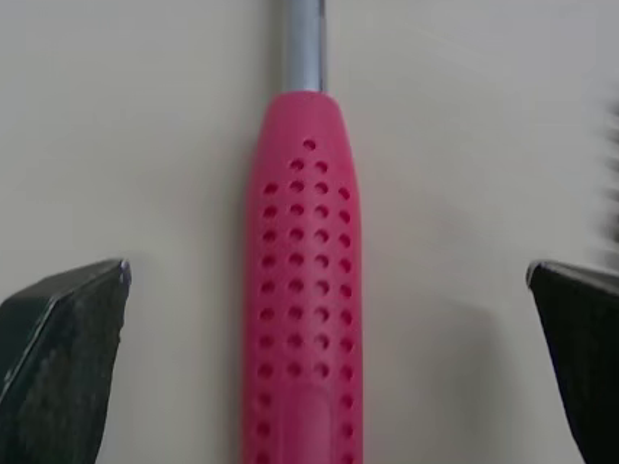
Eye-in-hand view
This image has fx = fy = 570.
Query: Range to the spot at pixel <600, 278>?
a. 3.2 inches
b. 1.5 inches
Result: a.
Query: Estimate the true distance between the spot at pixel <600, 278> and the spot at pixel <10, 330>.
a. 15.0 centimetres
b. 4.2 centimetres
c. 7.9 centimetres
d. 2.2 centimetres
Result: c.
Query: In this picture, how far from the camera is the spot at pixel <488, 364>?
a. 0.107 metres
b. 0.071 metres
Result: a.
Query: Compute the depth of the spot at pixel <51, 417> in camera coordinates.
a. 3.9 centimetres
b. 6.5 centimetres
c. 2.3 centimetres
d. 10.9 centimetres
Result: b.
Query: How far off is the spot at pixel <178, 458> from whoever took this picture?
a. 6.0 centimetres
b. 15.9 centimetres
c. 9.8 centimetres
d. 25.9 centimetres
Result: c.
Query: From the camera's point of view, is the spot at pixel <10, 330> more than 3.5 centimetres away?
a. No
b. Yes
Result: b.
